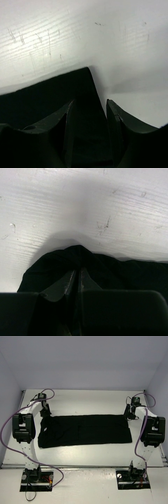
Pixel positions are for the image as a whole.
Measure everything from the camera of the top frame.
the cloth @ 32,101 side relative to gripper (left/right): Left.
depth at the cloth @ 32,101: 175 millimetres.
